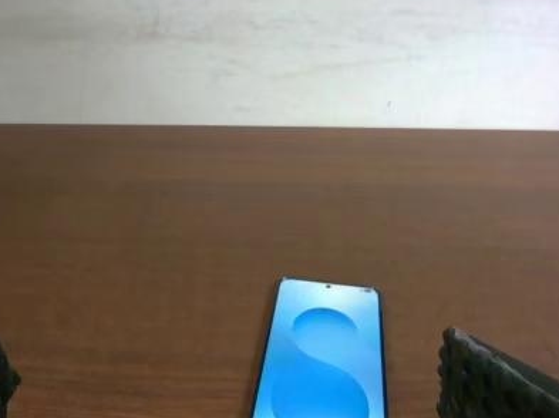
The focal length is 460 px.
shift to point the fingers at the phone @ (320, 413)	right by 2.0 inches and down by 5.8 inches
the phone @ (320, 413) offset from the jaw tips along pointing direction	4.1 inches
